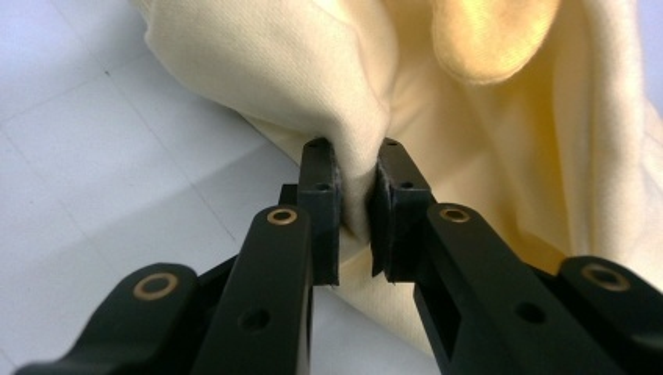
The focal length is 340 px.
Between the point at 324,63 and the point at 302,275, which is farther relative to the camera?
the point at 324,63

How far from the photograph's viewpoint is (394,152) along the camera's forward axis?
0.102 m

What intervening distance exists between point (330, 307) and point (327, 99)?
0.091 meters

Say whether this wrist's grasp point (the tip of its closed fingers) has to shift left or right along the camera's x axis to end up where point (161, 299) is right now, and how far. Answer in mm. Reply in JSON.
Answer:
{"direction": "left", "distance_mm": 32}

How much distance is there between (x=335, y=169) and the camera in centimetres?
9.3

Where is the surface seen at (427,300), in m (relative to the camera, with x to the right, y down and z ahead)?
(0.022, 0.026, 0.078)

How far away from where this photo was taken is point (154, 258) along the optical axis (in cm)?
13.9

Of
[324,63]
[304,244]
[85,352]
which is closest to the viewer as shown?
[85,352]

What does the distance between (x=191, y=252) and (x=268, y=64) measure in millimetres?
91

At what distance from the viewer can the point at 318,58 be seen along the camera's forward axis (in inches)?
3.49

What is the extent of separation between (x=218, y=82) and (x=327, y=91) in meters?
0.034

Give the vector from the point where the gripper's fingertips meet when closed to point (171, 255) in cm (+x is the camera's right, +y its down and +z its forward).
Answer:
(-7.1, 3.3, 3.3)

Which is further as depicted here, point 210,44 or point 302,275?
point 210,44

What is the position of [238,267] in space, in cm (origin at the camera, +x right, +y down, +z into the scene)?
(-1.7, 1.4, 6.0)

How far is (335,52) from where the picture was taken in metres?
0.090

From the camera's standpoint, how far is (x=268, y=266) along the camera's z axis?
0.199 ft

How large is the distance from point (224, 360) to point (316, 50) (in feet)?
0.242

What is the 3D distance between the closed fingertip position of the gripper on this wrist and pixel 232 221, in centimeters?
6.6

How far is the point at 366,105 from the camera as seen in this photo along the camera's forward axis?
9.6 cm

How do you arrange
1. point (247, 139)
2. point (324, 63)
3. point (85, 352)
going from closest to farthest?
point (85, 352), point (324, 63), point (247, 139)

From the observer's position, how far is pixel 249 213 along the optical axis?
15.1 centimetres

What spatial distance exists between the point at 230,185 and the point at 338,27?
87 mm

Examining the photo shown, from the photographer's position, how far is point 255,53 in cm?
8.8

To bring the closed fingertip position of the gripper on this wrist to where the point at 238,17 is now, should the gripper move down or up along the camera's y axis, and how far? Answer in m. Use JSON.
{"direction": "up", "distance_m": 0.039}

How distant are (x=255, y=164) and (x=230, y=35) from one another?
0.244 ft

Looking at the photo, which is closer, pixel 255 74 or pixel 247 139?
pixel 255 74

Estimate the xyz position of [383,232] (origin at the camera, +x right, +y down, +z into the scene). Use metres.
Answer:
(0.014, 0.012, 0.089)
